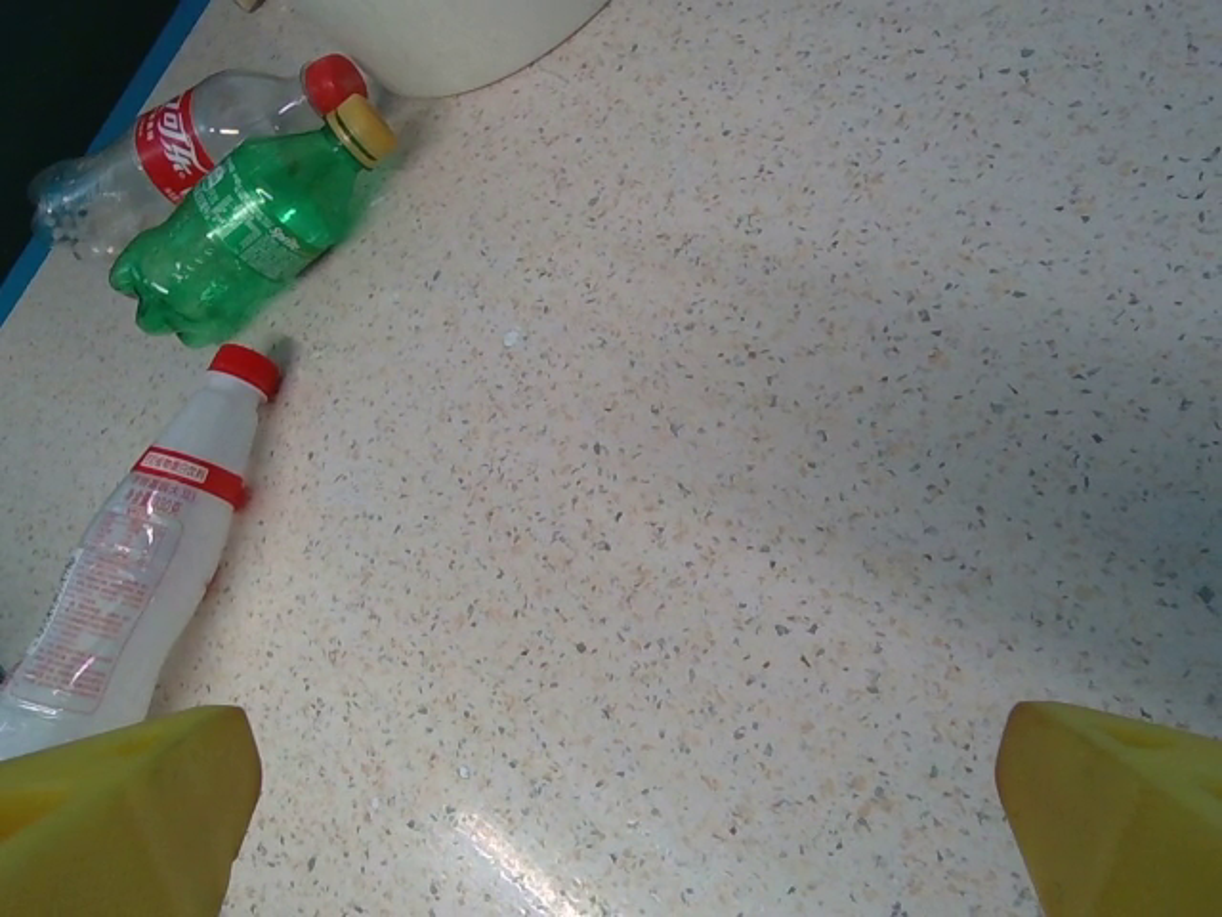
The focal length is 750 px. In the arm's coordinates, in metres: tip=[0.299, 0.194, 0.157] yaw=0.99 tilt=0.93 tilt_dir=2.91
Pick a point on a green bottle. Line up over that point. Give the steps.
Green bottle: at (239, 239)
Going straight down, the gripper lands at: (833, 762)
Error right in the image: about -0.248 m
Error up in the image: about 0.239 m
Image right, in the arm's axes = (cos(yaw), sin(yaw)) = (cos(0.99), sin(0.99)) = (0.549, 0.836)
Image up, in the arm's axes = (-sin(yaw), cos(yaw)) = (-0.836, 0.549)
Move = error right * image right + error up * image up = -0.248 * (0.549, 0.836) + 0.239 * (-0.836, 0.549) = (-0.336, -0.076) m
Target = tip + move = (0.299, 0.194) + (-0.336, -0.076) = (-0.037, 0.118) m
Length of the move = sqrt((-0.336)^2 + (-0.076)^2) = 0.344 m
Lined up to begin with (within 0.02 m)? 0.344 >= 0.02, so no
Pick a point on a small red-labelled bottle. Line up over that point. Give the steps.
Small red-labelled bottle: at (182, 136)
Going straight down, the gripper lands at: (833, 762)
Error right in the image: about -0.295 m
Error up in the image: about 0.315 m
Image right, in the arm's axes = (cos(yaw), sin(yaw)) = (cos(0.99), sin(0.99)) = (0.549, 0.836)
Image up, in the arm's axes = (-sin(yaw), cos(yaw)) = (-0.836, 0.549)
Move = error right * image right + error up * image up = -0.295 * (0.549, 0.836) + 0.315 * (-0.836, 0.549) = (-0.425, -0.074) m
Target = tip + move = (0.299, 0.194) + (-0.425, -0.074) = (-0.126, 0.120) m
Length of the move = sqrt((-0.425)^2 + (-0.074)^2) = 0.431 m
Lined up to begin with (within 0.02 m)? 0.431 >= 0.02, so no
